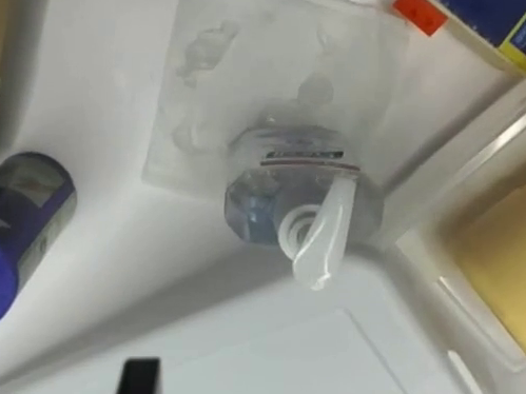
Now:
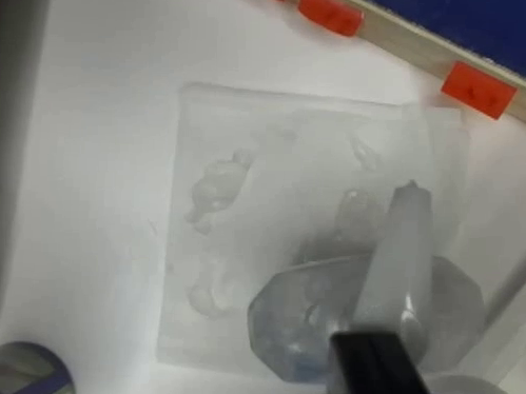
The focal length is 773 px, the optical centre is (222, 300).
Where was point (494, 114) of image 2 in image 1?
[429, 32]
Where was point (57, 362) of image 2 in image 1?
[65, 174]
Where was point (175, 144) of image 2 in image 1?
[176, 10]
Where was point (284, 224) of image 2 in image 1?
[254, 89]
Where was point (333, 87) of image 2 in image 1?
out of view
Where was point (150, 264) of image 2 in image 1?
[144, 106]
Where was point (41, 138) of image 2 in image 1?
out of view
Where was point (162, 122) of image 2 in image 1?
out of view
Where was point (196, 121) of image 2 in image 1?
out of view
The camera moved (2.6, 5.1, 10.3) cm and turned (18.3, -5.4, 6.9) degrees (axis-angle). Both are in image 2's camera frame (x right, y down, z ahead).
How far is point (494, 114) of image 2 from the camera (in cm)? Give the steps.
In image 1: (429, 32)
Lens distortion: small
Without the rotation = (429, 32) rotated by (-18.3, 5.4, -6.9) degrees = (476, 259)
Shift in y = 259 - 114 = 145 px
Pixels from centre = 259 - 300 = -41 px
Depth = (focal length · move down - pixels from centre · move ahead) / shift = (773 · 5.1 - (-41) · 10.3) / 145 = (3942.3 - (-422.3)) / 145 = 4364.6 / 145 = 30.1 cm
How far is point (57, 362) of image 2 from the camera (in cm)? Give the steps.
In image 1: (65, 174)
Lens distortion: small
Without the rotation = (65, 174) rotated by (-18.3, 5.4, -6.9) degrees = (141, 438)
Shift in x = 141 - 57 = 84 px
Pixels from centre = 141 - 222 = -81 px
Depth = (focal length · move right - pixels from centre · move ahead) / shift = (773 · 2.6 - (-81) · 10.3) / 84 = (2009.8 - (-834.3)) / 84 = 2844.1 / 84 = 33.9 cm
